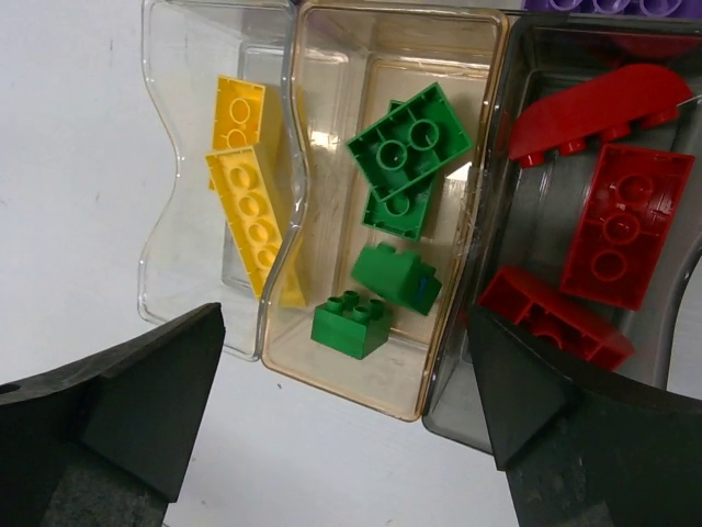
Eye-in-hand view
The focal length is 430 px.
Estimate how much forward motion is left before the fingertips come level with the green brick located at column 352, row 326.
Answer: 31 millimetres
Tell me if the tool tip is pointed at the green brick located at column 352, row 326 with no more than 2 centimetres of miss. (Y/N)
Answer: N
